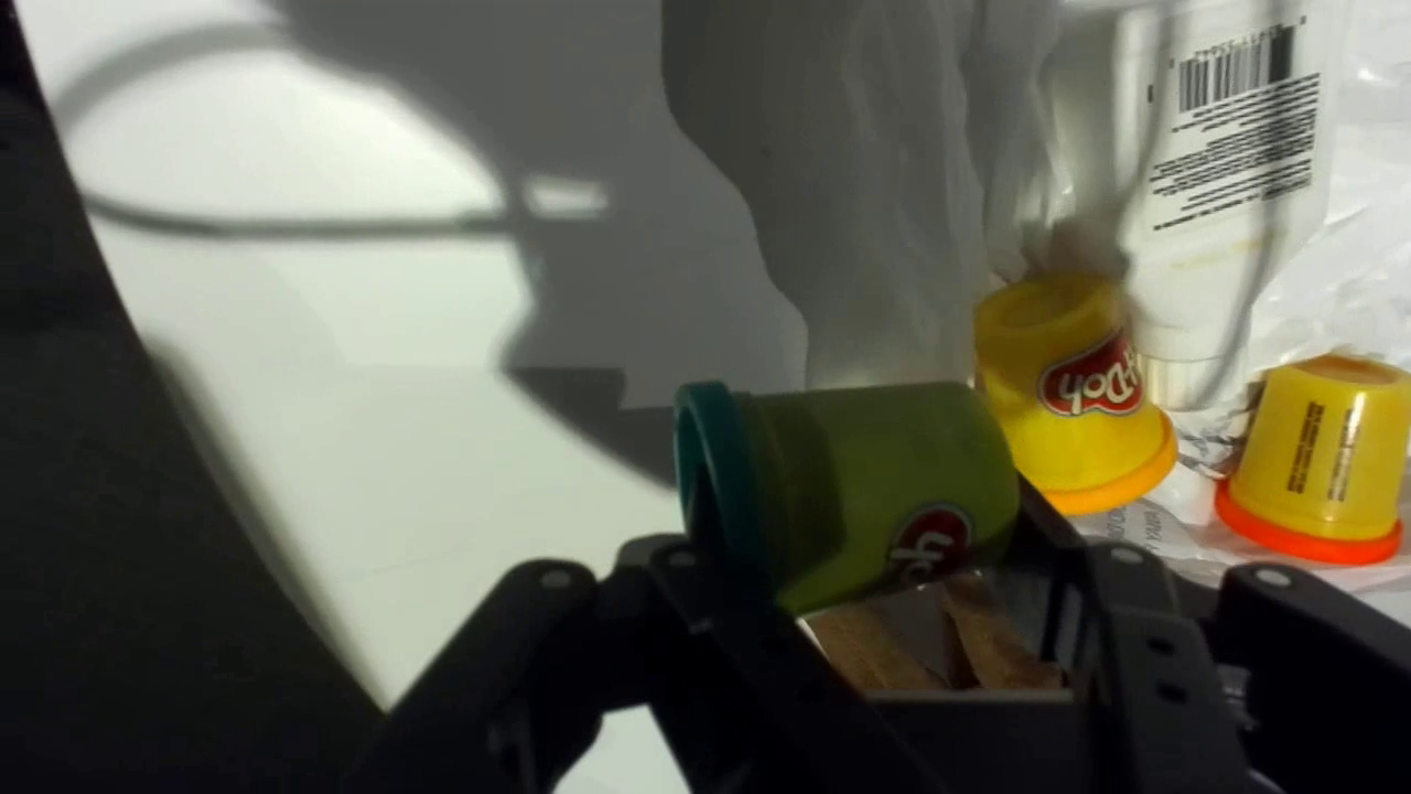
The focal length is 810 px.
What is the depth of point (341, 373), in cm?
22.6
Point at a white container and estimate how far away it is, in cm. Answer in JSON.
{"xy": [1234, 210], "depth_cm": 20.2}
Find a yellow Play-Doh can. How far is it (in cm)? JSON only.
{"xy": [1058, 408], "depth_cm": 21.8}
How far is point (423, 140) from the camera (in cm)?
20.0
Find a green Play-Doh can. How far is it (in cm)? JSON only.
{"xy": [883, 468], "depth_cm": 13.5}
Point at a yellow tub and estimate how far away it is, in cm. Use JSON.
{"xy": [1316, 463], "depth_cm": 24.1}
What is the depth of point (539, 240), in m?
0.217
